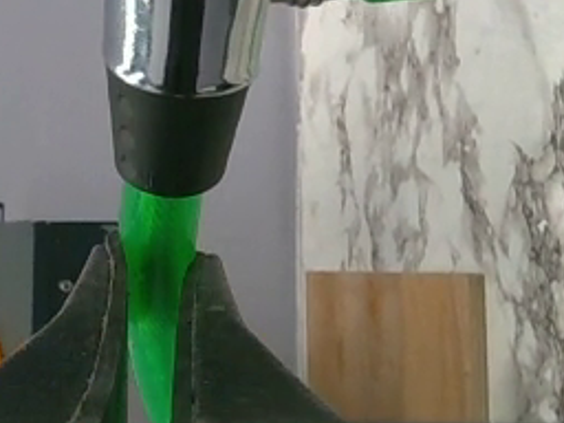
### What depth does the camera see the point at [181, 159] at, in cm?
12.0 cm

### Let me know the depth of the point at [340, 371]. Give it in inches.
28.6 in

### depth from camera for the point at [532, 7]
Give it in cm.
55.0 cm

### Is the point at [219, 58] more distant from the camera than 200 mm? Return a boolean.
False

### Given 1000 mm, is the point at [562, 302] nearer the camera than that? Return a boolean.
True

